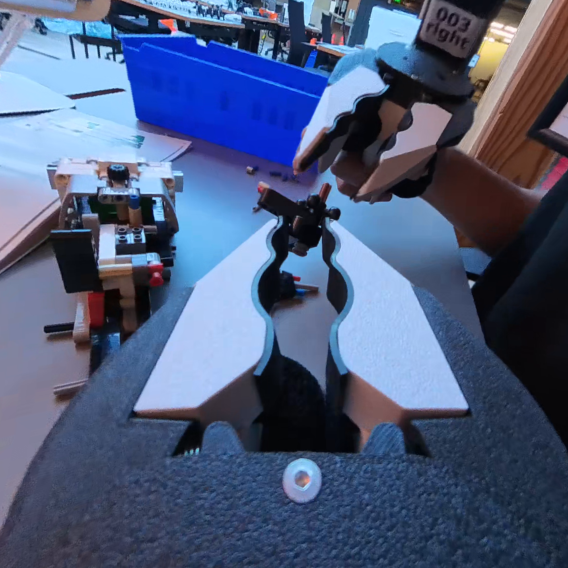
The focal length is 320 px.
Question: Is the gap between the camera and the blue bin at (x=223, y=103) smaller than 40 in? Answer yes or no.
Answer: yes

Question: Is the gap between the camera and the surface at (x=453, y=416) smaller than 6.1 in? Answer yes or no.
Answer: yes

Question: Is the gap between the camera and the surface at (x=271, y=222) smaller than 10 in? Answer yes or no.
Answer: yes

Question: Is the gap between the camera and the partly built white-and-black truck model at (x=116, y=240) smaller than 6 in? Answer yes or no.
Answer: no

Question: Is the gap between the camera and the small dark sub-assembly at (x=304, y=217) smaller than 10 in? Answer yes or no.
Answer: yes

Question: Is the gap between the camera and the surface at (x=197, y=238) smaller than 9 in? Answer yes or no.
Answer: no

